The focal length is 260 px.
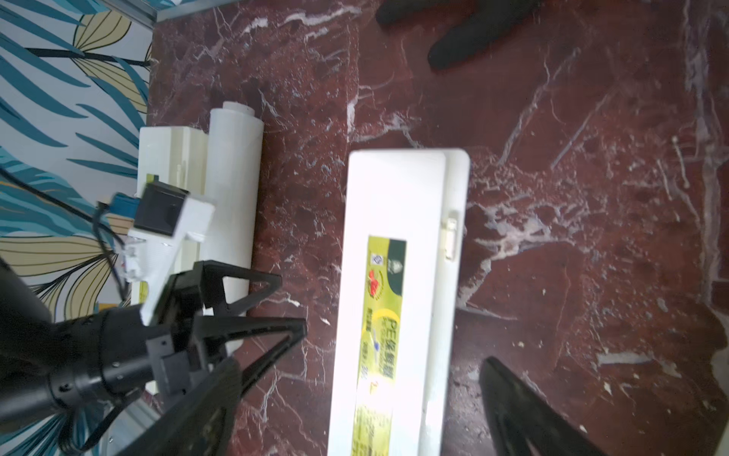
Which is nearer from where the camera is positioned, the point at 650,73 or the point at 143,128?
the point at 650,73

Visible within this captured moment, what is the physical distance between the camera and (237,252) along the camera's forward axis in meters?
0.349

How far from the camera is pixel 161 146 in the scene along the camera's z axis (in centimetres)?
33.1

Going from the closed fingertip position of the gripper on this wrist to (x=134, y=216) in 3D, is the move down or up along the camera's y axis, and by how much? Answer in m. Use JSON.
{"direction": "up", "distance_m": 0.055}

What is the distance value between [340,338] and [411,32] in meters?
0.303

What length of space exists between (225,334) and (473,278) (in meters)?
0.223

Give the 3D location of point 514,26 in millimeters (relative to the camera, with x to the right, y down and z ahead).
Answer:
(144, -170, 235)

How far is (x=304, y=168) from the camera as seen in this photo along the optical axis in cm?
34.6

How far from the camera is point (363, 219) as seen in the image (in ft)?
0.676

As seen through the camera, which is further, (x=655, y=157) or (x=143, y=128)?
(x=143, y=128)

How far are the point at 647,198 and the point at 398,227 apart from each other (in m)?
0.200

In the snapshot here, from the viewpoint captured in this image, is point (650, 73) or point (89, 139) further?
point (89, 139)

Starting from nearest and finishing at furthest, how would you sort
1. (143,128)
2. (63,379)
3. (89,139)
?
1. (63,379)
2. (143,128)
3. (89,139)

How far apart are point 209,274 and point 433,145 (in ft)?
0.863

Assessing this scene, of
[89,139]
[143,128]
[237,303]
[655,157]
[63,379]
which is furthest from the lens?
[89,139]

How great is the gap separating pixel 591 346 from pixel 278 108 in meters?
0.426

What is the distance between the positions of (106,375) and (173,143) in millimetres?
252

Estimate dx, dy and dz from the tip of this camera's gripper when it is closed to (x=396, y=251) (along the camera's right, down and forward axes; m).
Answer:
(0.029, -0.031, 0.101)

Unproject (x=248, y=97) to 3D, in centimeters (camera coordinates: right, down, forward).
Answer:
(-16.6, -17.9, 38.9)

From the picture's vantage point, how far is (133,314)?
7.53 inches

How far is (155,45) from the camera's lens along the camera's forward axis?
1.622 ft

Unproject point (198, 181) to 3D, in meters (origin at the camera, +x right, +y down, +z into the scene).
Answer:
(-0.212, -0.052, 0.338)

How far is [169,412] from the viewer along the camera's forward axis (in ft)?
0.226

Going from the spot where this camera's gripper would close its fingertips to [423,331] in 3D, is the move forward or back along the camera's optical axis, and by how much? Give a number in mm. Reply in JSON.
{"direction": "forward", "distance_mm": 93}

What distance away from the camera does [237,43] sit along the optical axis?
398mm

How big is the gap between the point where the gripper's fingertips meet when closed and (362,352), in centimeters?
12.4

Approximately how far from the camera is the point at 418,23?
278 mm
